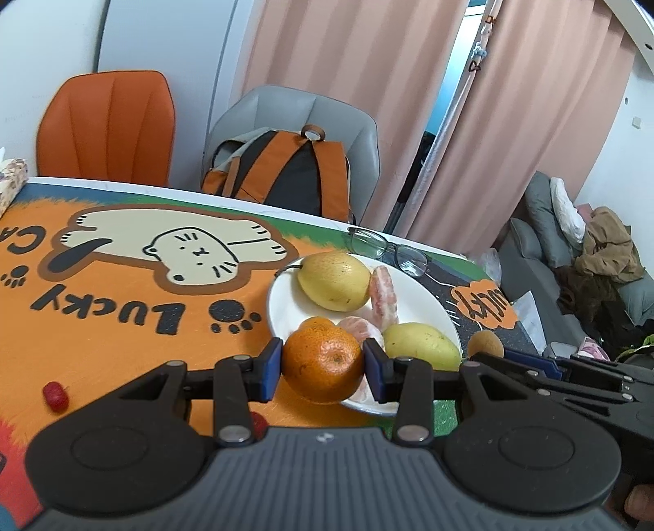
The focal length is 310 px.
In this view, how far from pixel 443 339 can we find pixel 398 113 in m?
1.425

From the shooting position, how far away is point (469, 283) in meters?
0.488

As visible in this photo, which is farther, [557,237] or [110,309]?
[557,237]

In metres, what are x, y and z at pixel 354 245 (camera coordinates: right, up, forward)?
(0.046, 0.040, 0.453)

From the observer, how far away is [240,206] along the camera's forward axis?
0.463 meters

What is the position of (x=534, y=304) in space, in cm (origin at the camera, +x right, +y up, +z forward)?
(120.5, -18.3, 143.8)

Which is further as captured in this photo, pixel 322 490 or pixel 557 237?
pixel 557 237

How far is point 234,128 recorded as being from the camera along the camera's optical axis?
722 millimetres

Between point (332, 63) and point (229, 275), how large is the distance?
50.95 inches

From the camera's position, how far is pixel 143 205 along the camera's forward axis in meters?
0.394

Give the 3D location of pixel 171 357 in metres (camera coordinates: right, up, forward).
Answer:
(-0.134, -0.075, 0.236)

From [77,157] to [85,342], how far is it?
0.840 m

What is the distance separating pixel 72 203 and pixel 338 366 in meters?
0.477

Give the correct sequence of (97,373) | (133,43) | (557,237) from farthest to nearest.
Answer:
(557,237)
(133,43)
(97,373)

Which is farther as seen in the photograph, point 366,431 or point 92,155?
point 92,155

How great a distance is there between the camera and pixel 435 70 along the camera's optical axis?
1.213 m

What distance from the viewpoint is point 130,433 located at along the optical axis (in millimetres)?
52

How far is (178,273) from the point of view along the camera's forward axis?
31.5cm

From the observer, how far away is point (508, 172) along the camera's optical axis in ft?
5.178

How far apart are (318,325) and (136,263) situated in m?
0.268

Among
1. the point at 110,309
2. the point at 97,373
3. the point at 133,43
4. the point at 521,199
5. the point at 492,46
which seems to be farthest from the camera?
the point at 521,199

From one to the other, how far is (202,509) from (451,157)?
1.750 metres

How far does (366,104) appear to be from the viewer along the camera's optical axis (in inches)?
51.99
